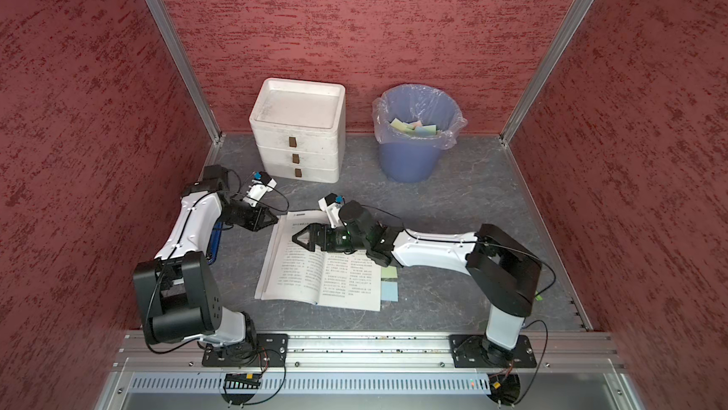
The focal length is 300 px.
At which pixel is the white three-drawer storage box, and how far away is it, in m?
(299, 133), 0.907 m
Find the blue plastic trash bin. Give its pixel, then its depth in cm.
(413, 137), 84.6 cm
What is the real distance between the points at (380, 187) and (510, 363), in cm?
59.2
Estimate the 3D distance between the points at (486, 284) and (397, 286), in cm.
41.6
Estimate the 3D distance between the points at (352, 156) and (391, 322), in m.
0.586
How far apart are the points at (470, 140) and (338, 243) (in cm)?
77.1
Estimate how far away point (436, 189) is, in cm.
107.1
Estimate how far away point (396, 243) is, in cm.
63.0
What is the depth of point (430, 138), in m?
0.845
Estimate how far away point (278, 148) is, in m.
0.975
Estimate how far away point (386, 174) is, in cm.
108.9
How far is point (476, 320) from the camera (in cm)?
80.5
